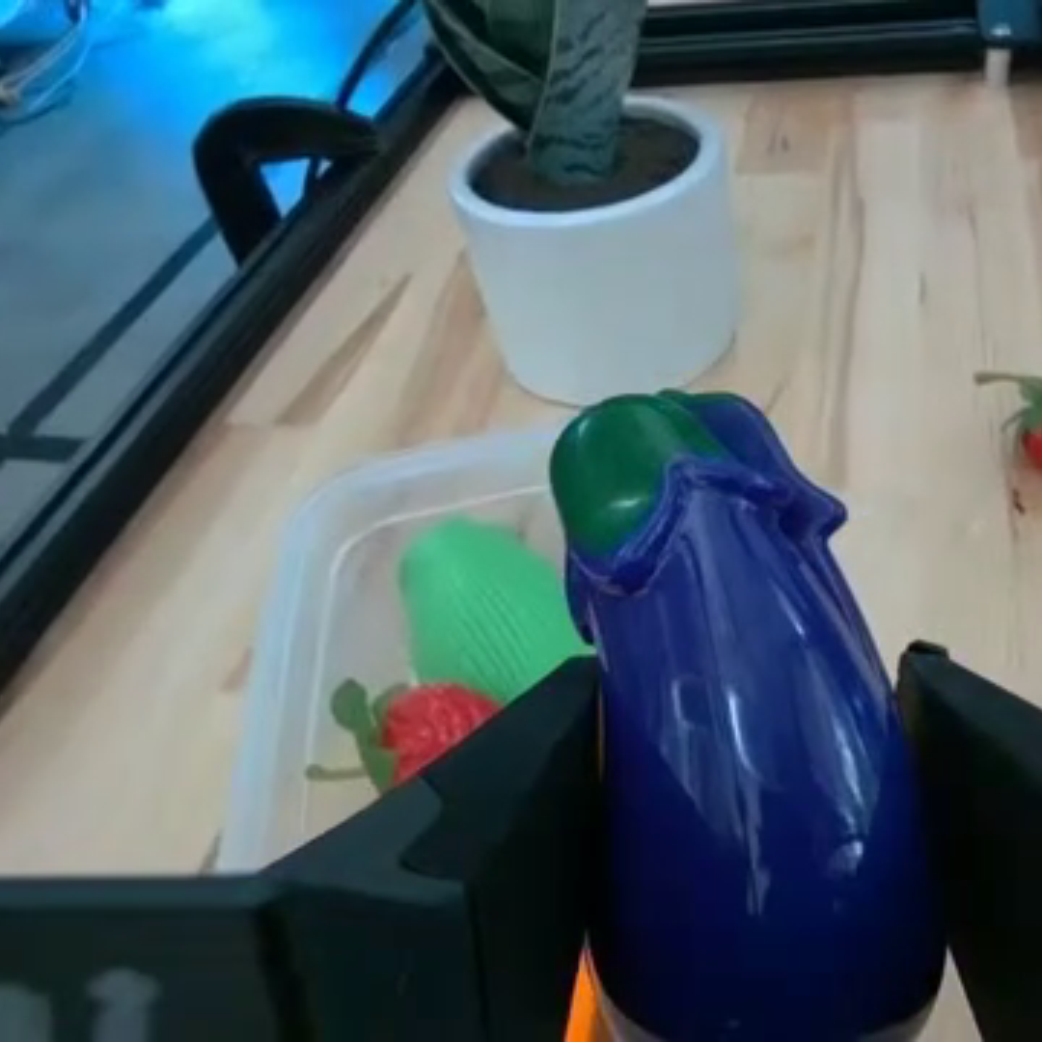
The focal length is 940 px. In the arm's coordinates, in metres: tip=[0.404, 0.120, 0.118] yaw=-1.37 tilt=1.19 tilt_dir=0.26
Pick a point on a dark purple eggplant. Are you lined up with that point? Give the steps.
Dark purple eggplant: pixel (733, 722)
Where the gripper would land, going straight down: (744, 694)
Error right in the picture ≈ -0.001 m
Error up in the picture ≈ -0.020 m
Picture right, in the arm's axes = (cos(yaw), sin(yaw)) = (cos(-1.37), sin(-1.37)) = (0.199, -0.980)
Picture up, in the arm's axes = (-sin(yaw), cos(yaw)) = (0.980, 0.199)
Move = error right × picture right + error up × picture up = -0.001 × (0.199, -0.980) + (-0.020) × (0.980, 0.199) = (-0.020, -0.003) m
New position = tip + move = (0.404, 0.120) + (-0.020, -0.003) = (0.384, 0.117) m
Distance to move = √((-0.020)² + (-0.003)²) = 0.02022 m
Lined up (within 0.02 m)? 0.02022 ≥ 0.02, so no
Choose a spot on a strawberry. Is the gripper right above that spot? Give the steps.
Strawberry: pixel (418, 722)
Where the gripper would land, going straight down: (744, 694)
Error right in the picture ≈ -0.067 m
Error up in the picture ≈ 0.044 m, after correcting for the viewing angle (in raw pixels, the point is below the landing spot)
Picture right, in the arm's axes = (cos(yaw), sin(yaw)) = (cos(-1.37), sin(-1.37)) = (0.199, -0.980)
Picture up, in the arm's axes = (-sin(yaw), cos(yaw)) = (0.980, 0.199)
Move = error right × picture right + error up × picture up = -0.067 × (0.199, -0.980) + 0.044 × (0.980, 0.199) = (0.030, 0.074) m
New position = tip + move = (0.404, 0.120) + (0.030, 0.074) = (0.434, 0.194) m
Distance to move = √(0.030² + 0.074²) = 0.080 m
Lined up (within 0.02 m)? 0.080 ≥ 0.02, so no
